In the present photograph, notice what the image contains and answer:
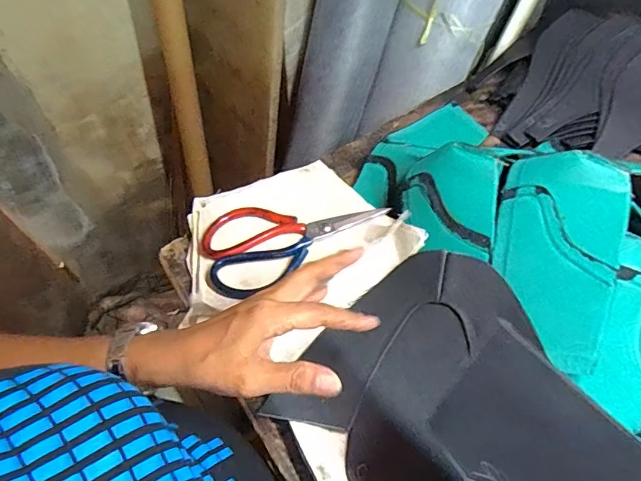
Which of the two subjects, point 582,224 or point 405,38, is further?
point 405,38

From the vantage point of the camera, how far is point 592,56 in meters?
0.561

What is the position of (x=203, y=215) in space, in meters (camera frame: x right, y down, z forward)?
(-0.127, -0.027, 0.464)

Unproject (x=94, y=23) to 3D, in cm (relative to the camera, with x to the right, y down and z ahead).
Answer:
(-40.2, -38.5, 75.1)

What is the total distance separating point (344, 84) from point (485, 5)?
0.614ft

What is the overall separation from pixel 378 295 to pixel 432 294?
48 millimetres

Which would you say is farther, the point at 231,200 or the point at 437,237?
the point at 231,200

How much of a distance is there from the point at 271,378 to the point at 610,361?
23.5cm

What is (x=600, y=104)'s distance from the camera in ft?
1.729

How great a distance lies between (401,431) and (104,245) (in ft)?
3.344

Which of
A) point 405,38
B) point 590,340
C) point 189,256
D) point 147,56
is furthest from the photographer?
point 147,56

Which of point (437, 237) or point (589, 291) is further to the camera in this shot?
point (437, 237)

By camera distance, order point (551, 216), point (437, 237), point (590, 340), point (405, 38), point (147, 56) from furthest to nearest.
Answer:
point (147, 56), point (405, 38), point (437, 237), point (551, 216), point (590, 340)

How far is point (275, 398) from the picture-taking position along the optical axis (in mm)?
361

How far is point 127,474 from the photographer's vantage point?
0.214m

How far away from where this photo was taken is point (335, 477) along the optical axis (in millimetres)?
339

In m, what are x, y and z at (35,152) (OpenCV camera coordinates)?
(-0.570, -0.175, 0.836)

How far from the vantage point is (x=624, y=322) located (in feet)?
1.068

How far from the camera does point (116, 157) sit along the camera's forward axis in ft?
3.162

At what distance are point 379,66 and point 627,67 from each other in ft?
0.928

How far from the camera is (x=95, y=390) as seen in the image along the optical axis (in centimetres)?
23.5

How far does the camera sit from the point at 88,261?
1137 mm

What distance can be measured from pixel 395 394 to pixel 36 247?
957 millimetres
